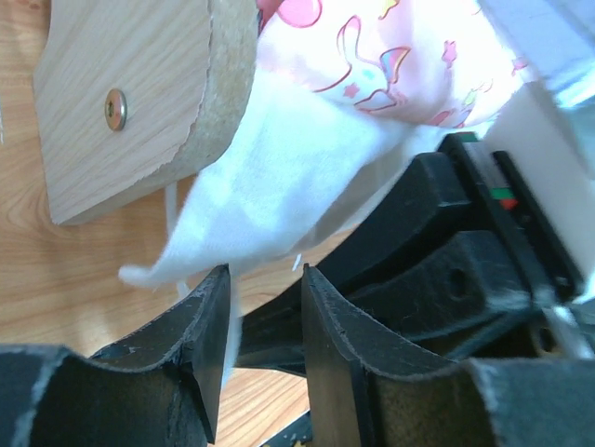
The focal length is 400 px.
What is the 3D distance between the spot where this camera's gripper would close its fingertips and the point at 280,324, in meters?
0.022

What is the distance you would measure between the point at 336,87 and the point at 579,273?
0.084m

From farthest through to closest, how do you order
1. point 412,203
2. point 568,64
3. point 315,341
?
point 412,203
point 315,341
point 568,64

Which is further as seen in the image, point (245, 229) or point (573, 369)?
point (245, 229)

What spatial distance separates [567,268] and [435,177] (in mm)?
41

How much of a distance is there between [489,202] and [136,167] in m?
0.100

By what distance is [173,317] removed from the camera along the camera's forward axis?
0.308 feet

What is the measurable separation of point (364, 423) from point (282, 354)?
10.4 cm

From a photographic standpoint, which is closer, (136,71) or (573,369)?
(573,369)

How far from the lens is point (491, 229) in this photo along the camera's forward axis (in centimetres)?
11.5

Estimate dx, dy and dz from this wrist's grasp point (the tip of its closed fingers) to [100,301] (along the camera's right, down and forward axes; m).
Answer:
(-0.087, 0.020, 0.045)

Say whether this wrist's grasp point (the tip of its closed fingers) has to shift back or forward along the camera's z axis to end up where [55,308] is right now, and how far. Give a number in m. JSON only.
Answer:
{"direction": "forward", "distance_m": 0.030}

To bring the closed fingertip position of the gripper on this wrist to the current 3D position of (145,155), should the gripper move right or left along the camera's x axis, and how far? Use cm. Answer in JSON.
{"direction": "left", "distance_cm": 2.9}

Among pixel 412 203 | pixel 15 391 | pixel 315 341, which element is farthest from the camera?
pixel 412 203

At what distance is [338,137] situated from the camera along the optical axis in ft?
0.441

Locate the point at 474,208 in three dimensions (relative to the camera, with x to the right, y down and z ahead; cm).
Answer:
(5.1, -0.4, 12.1)

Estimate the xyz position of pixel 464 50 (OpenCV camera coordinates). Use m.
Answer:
(0.061, -0.063, 0.151)

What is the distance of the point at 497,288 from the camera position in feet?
0.337

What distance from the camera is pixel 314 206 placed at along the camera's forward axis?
144 millimetres

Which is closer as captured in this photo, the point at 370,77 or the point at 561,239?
the point at 561,239

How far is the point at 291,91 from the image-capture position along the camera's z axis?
12.2 centimetres

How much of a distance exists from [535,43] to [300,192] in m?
0.076

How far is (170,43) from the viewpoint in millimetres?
92

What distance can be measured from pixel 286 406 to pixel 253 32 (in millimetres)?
245

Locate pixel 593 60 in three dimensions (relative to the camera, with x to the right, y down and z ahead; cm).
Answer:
(5.1, -2.8, 7.3)

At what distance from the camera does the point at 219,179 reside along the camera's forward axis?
119 mm

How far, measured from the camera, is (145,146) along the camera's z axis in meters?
0.105
